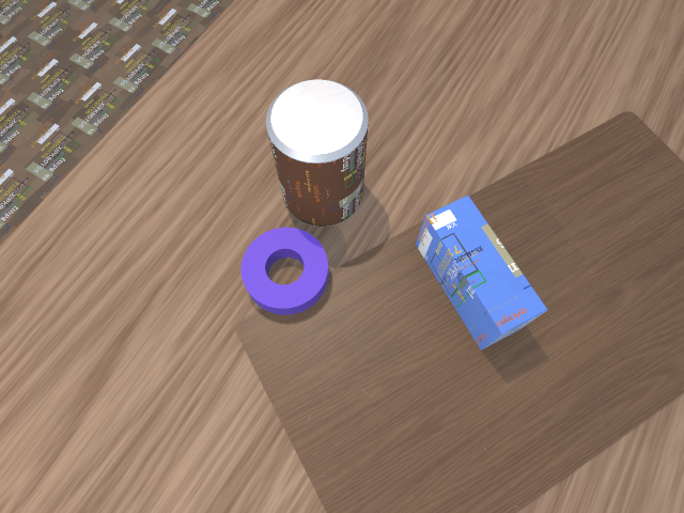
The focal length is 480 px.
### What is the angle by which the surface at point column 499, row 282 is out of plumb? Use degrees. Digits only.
90

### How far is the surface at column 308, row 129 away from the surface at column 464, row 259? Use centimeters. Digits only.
14.7

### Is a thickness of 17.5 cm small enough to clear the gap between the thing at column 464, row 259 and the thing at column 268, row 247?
No.

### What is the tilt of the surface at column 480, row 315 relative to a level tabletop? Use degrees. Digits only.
90

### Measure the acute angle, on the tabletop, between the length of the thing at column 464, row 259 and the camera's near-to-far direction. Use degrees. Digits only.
26

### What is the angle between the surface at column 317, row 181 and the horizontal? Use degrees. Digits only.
90

